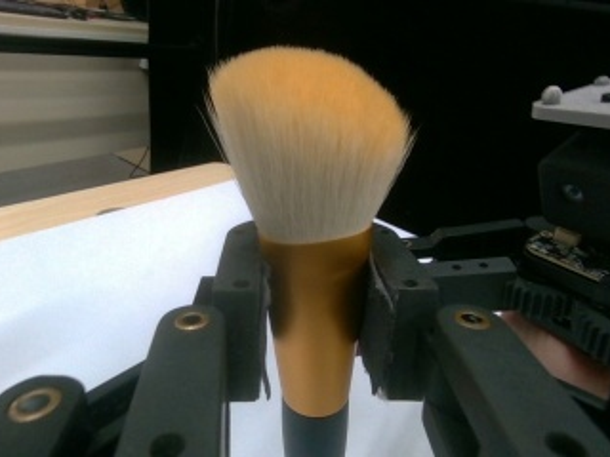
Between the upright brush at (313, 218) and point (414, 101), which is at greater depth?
point (414, 101)
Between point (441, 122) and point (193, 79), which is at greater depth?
point (193, 79)
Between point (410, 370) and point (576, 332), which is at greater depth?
point (576, 332)
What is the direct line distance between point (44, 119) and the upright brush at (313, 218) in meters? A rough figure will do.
1.64
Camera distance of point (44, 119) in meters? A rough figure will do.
1.38
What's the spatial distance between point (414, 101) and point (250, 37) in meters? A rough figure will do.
0.61
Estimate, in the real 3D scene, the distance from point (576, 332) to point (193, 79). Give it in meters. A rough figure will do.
1.36
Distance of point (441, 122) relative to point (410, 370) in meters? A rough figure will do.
1.12
